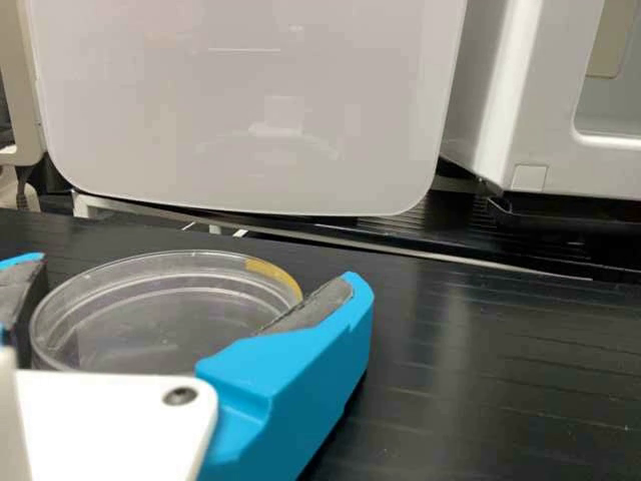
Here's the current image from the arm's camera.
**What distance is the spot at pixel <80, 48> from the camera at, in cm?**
29.0 cm.

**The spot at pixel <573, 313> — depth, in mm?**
223 mm.

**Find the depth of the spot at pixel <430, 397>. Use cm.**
16.3 cm.

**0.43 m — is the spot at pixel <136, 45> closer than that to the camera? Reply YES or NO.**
YES.

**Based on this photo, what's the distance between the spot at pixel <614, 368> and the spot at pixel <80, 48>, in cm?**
34.1 cm.

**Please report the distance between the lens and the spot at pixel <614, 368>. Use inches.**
7.3 in.

